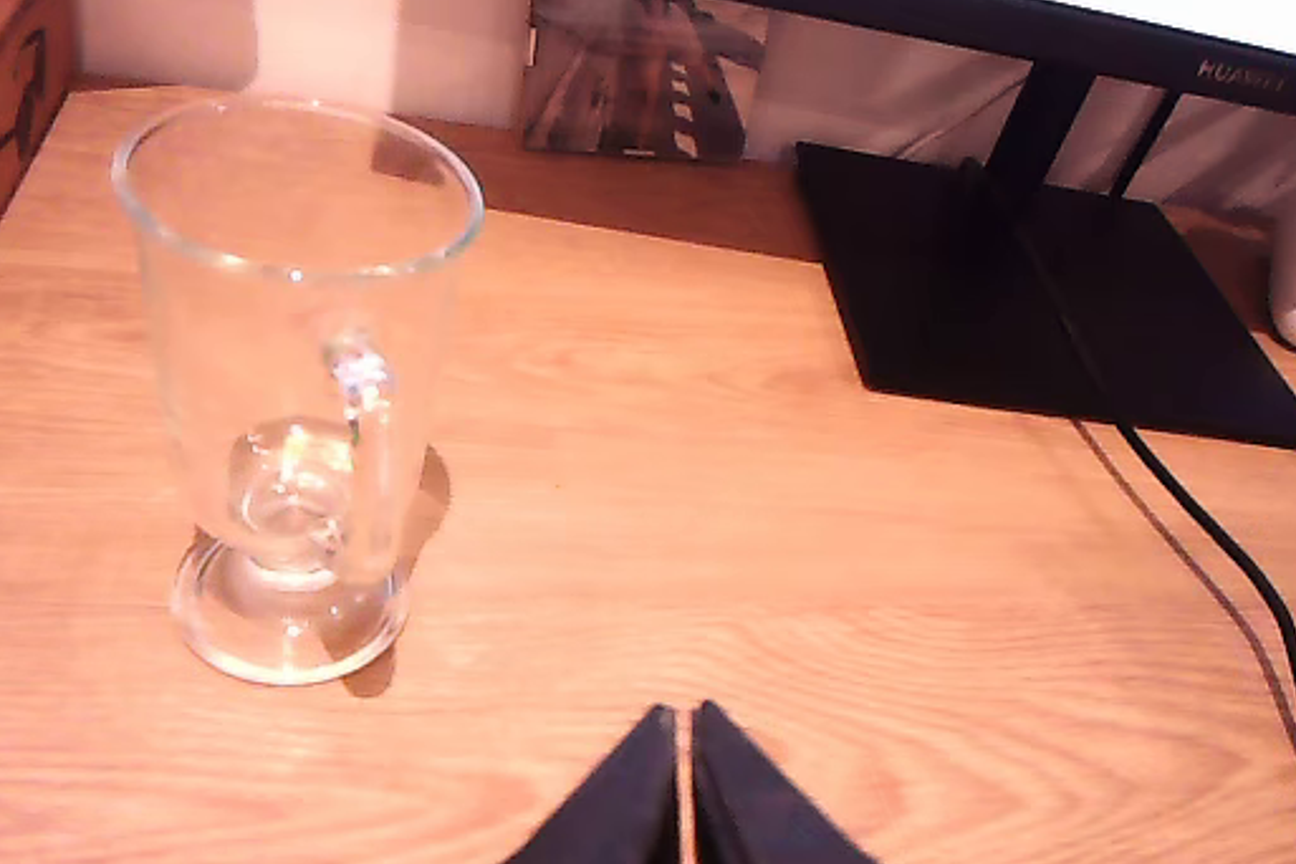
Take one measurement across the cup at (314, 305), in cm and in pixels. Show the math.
True size ~ 12.5 cm
Opposite edges: (286, 101), (363, 661)
Apparent size = sqrt((363 - 286)**2 + (661 - 101)**2) = 565 px
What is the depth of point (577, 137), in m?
0.492
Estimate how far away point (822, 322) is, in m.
0.432
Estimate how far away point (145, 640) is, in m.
0.260
